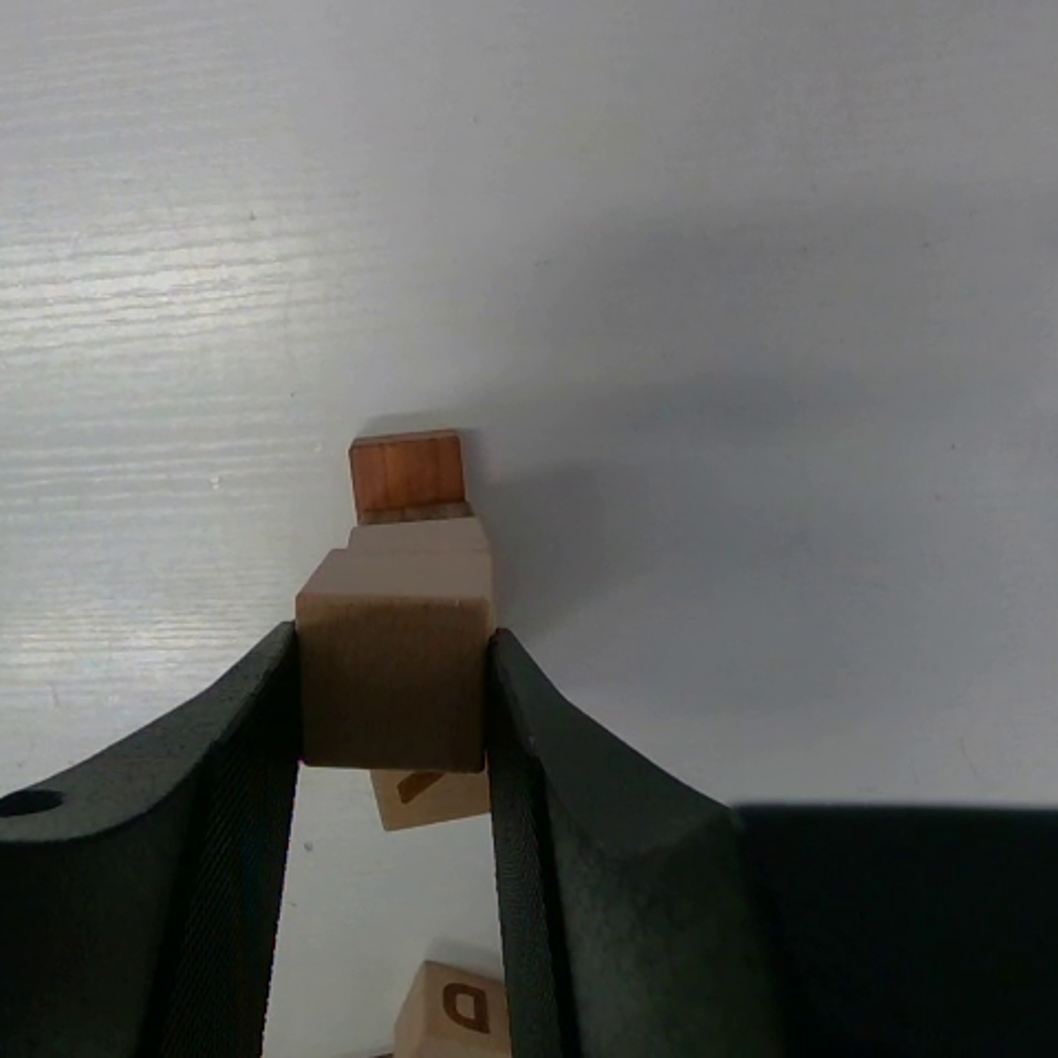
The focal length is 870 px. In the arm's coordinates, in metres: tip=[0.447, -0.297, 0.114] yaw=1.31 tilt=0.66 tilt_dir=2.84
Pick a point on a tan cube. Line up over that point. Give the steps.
Tan cube: at (395, 627)
Where the gripper would land: (394, 636)
Offset right in the picture: about 0.000 m
Offset up in the picture: about 0.003 m
Picture right, in the arm's axes = (cos(yaw), sin(yaw)) = (cos(1.31), sin(1.31)) = (0.258, 0.966)
Picture up, in the arm's axes = (-sin(yaw), cos(yaw)) = (-0.966, 0.258)
Move = offset right * picture right + offset up * picture up = 0.000 * (0.258, 0.966) + 0.003 * (-0.966, 0.258) = (-0.003, 0.001) m
Goal = tip + move = (0.447, -0.297) + (-0.003, 0.001) = (0.444, -0.296) m
Length of the move = sqrt((-0.003)^2 + 0.001^2) = 0.003 m
Already lined up (within 0.02 m)? 0.003 < 0.02, so yes
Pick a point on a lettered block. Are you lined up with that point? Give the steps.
Lettered block: at (455, 1015)
Where the gripper would land: (394, 636)
Offset right in the picture: about 0.019 m
Offset up in the picture: about -0.159 m
Picture right, in the arm's axes = (cos(yaw), sin(yaw)) = (cos(1.31), sin(1.31)) = (0.258, 0.966)
Picture up, in the arm's axes = (-sin(yaw), cos(yaw)) = (-0.966, 0.258)
Move = offset right * picture right + offset up * picture up = 0.019 * (0.258, 0.966) + (-0.159) * (-0.966, 0.258) = (0.158, -0.023) m
Goal = tip + move = (0.447, -0.297) + (0.158, -0.023) = (0.605, -0.320) m
Length of the move = sqrt(0.158^2 + (-0.023)^2) = 0.160 m
Lined up (within 0.02 m)? 0.160 >= 0.02, so no
